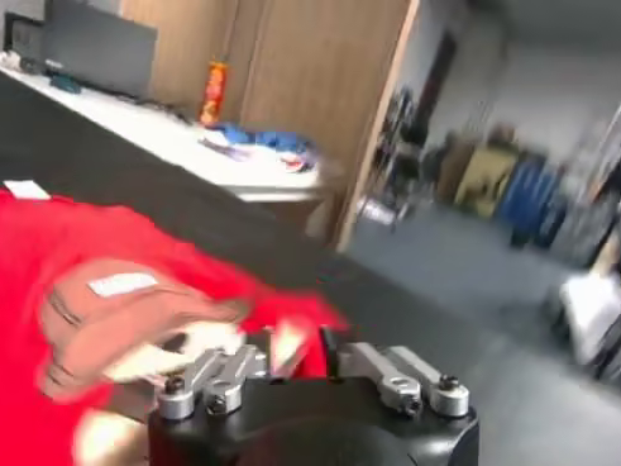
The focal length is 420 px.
Q1. I need the actual distance from point (244, 93) to point (342, 214), not the on-screen one. Give it in m.
A1. 0.63 metres

Q2. Estimate the camera's range to point (244, 93). Give it in m.
A2. 1.50 metres

Q3. Less than 0.96 metres between the lens and point (271, 52)? Write 1 for yes and 0 for no.
A3. 0

Q4. From where this photo was taken, how far away is point (171, 52) in m?
A4. 1.70 metres

